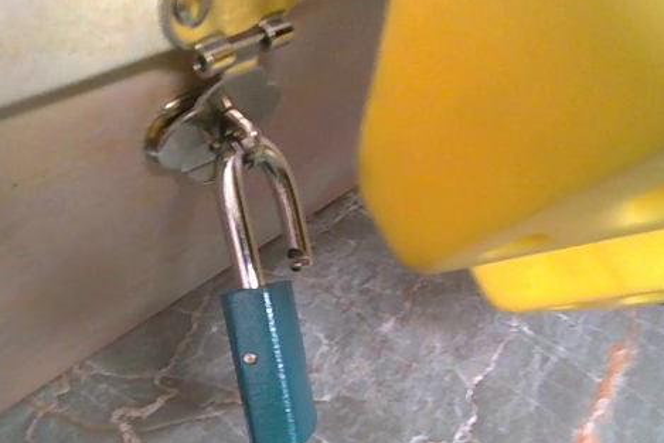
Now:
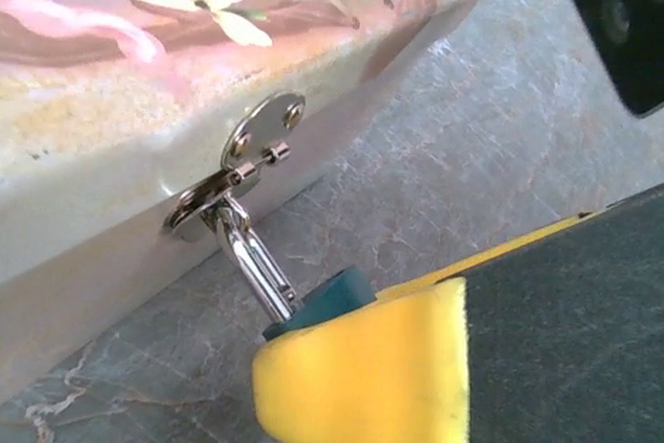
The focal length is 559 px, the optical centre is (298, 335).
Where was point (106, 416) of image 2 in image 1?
[200, 421]
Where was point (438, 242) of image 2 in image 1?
hidden
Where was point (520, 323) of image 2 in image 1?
moved
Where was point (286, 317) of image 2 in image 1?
moved
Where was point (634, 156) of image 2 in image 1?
out of view
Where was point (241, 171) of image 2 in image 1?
moved
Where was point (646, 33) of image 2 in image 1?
out of view
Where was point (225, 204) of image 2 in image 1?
moved
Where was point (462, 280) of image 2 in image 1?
moved
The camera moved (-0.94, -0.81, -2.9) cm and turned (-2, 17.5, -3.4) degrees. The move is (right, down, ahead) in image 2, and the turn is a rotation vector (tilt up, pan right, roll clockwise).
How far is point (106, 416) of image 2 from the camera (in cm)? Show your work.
In image 1: (200, 421)
Lens distortion: small
With the camera's turn undone = (200, 421) rotated by (2, -17.5, 3.4) degrees = (4, 397)
Shift in x = 4 - 106 = -102 px
Pixels from centre = 4 - 298 = -294 px
Depth = (focal length · move right - pixels from centre · move ahead) / shift = (559 · (-0.94) - (-294) · (-2.9)) / (-102) = (-525.46 - 852.6) / (-102) = -1378.06 / (-102) = 13.5 cm
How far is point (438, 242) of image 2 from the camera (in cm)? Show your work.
In image 1: hidden, so can't triangulate
Depth by eye ≈ 24.0 cm
